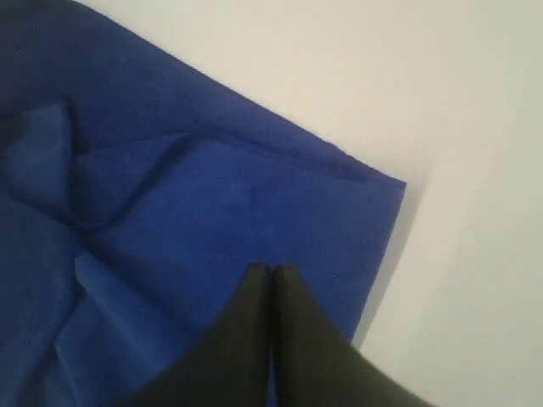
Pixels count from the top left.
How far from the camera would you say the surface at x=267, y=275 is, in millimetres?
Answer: The surface at x=267, y=275 sits about 106 millimetres away.
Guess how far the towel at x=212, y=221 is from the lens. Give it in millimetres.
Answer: Around 259 millimetres.
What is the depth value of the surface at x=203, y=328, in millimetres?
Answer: About 249 millimetres.
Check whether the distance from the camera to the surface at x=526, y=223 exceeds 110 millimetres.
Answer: yes
